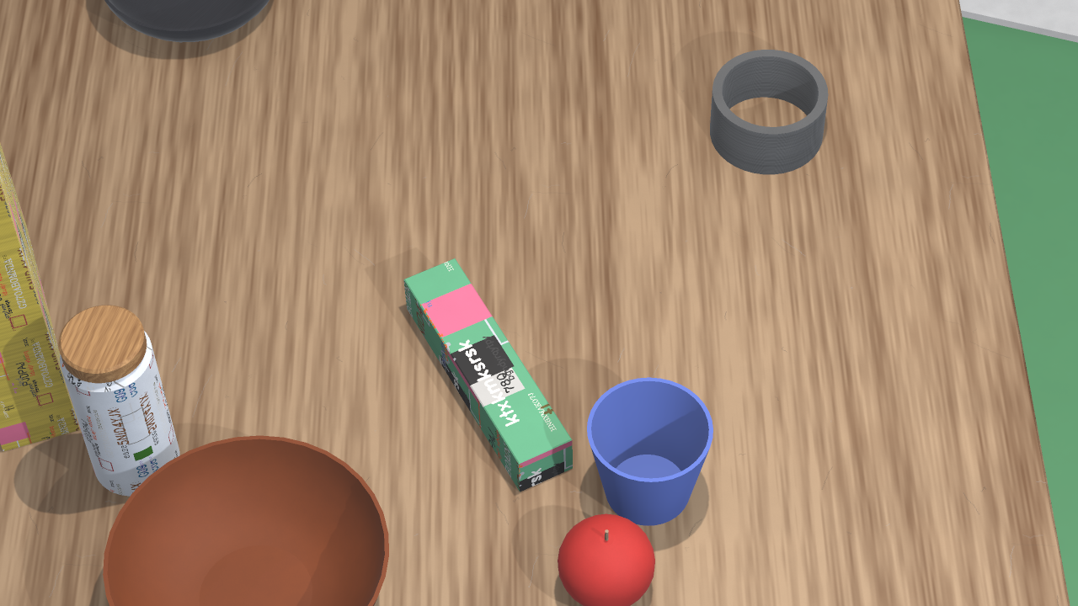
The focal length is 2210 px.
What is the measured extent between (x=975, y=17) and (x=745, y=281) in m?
1.294

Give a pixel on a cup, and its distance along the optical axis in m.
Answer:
(649, 447), 1.579 m

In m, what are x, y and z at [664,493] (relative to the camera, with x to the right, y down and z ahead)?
(0.086, 0.130, 1.505)

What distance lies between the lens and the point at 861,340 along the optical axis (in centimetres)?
164.8

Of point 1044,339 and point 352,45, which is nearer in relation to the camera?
point 352,45

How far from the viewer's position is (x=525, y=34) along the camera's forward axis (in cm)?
184.8

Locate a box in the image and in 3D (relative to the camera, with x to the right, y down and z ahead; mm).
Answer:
(488, 375), at (-36, 52, 1588)

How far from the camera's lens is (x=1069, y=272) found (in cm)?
260.7

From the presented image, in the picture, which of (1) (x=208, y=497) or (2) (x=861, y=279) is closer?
(1) (x=208, y=497)

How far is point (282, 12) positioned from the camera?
1869 millimetres

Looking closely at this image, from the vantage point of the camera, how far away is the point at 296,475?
1.545m

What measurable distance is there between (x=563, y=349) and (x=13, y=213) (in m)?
0.415

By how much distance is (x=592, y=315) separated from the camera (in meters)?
1.667

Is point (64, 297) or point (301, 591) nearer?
point (301, 591)

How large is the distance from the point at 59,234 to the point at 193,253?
0.358 ft

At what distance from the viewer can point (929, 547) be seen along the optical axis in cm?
153.8

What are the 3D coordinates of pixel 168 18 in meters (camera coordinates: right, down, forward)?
(-0.313, -0.240, 1.861)

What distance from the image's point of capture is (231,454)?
154.0cm

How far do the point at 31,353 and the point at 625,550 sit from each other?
43.2 centimetres
